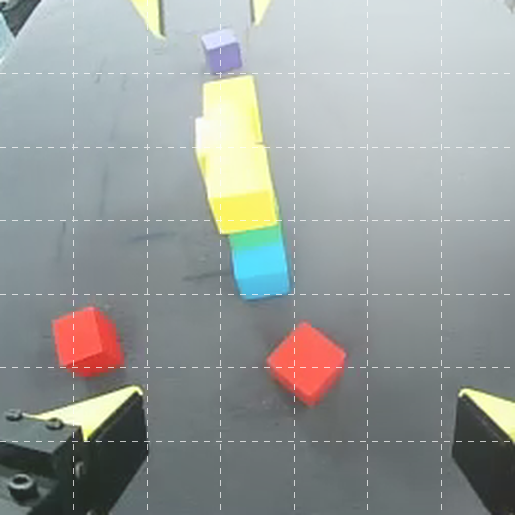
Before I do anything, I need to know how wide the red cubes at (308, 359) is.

3.4 centimetres.

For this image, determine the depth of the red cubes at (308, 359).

21.4 centimetres.

